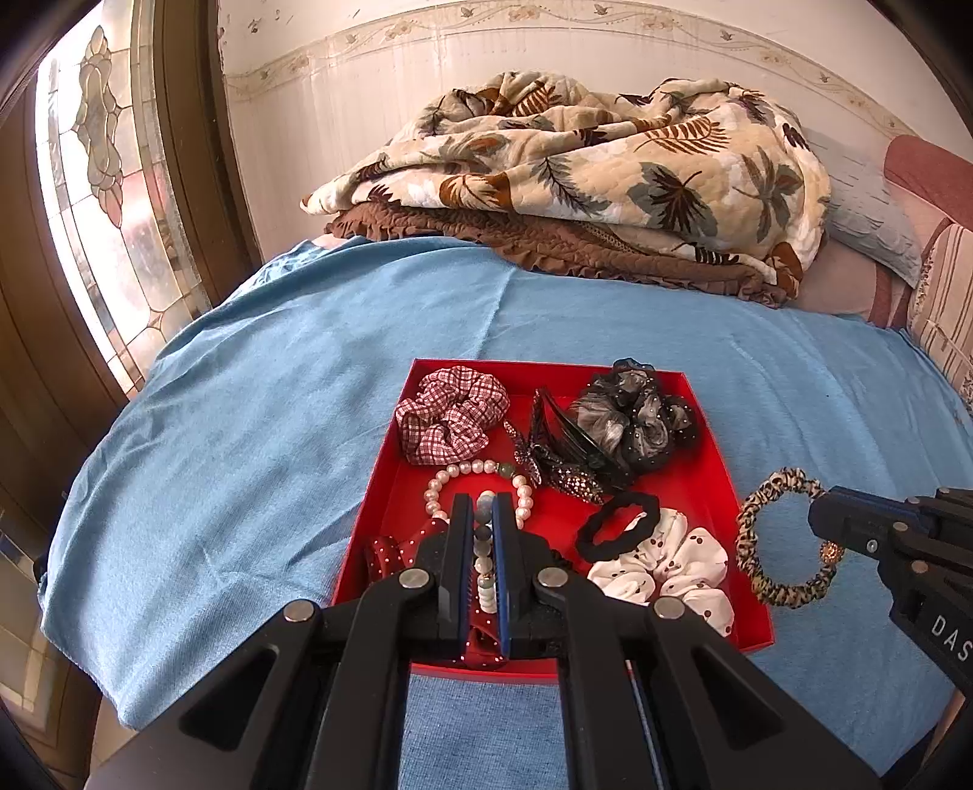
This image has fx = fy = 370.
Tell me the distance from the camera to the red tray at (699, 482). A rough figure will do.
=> approx. 243mm
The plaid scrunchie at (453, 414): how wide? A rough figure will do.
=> approx. 90mm
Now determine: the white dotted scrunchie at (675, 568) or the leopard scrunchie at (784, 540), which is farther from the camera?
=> the leopard scrunchie
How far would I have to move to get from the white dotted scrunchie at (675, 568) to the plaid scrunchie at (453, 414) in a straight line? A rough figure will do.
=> approx. 175mm
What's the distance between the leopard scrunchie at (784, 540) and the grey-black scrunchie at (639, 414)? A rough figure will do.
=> approx. 160mm
